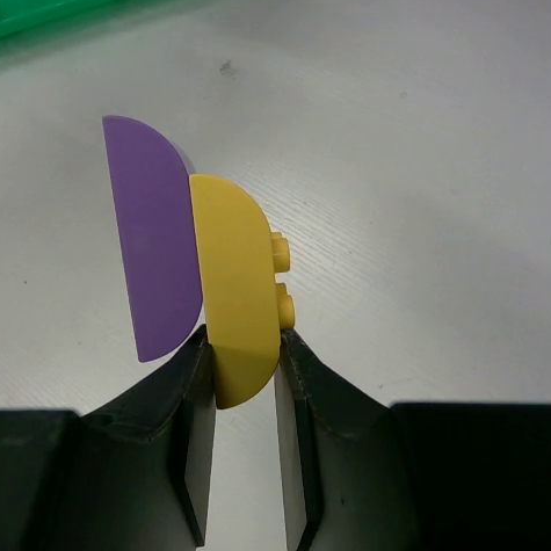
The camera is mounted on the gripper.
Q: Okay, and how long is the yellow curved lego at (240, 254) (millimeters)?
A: 55 millimeters
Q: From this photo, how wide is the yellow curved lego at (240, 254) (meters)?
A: 0.019 meters
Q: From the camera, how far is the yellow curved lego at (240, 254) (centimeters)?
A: 11.8 centimeters
